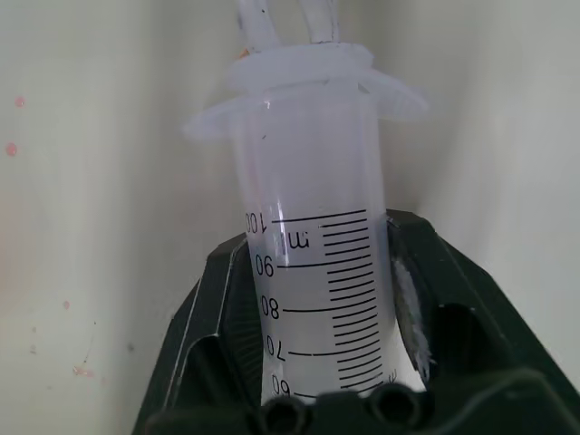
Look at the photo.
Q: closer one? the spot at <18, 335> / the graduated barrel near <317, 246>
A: graduated barrel near <317, 246>
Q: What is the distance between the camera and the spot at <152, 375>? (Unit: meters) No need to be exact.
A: 0.06
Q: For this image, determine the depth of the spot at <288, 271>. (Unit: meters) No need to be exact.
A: 0.08
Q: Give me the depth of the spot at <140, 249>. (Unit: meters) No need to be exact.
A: 0.11
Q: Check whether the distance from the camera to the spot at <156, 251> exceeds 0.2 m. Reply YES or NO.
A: NO
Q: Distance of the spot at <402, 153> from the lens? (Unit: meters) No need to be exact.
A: 0.09
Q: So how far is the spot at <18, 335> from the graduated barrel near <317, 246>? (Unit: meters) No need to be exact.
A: 0.11
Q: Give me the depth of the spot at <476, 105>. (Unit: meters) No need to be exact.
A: 0.09
